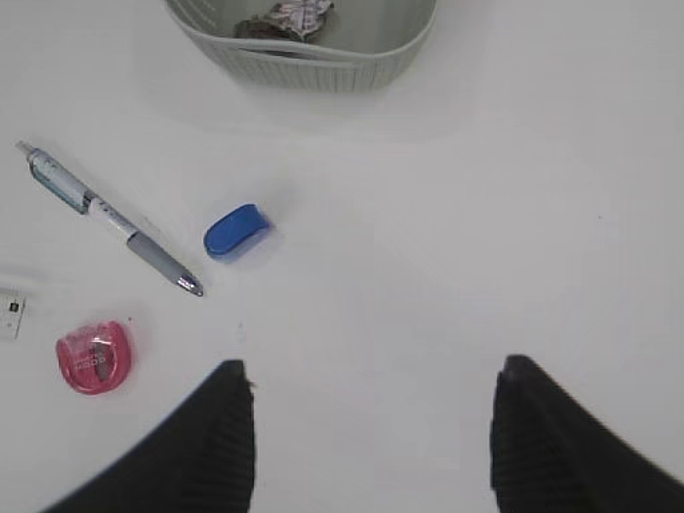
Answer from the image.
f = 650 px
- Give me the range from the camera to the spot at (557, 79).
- About 432 millimeters
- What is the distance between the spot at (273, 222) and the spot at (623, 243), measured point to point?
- About 228 millimeters
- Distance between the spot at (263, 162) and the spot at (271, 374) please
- About 136 millimeters
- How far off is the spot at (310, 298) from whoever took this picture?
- About 418 millimeters
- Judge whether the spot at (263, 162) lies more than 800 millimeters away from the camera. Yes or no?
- No
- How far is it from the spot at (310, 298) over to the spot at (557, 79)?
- About 220 millimeters
